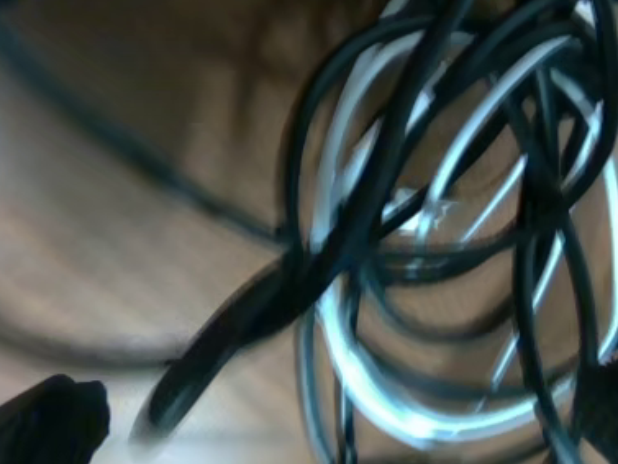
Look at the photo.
The photo places the spot at pixel (504, 182) at a depth of 19.3 cm.
Of the spot at pixel (387, 340) and the spot at pixel (82, 269), the one farther from the camera is the spot at pixel (387, 340).
The distance from the camera to the spot at pixel (43, 195) is 12.3 cm.
Along the camera's viewing axis, the spot at pixel (536, 28) is 12.2 cm out.
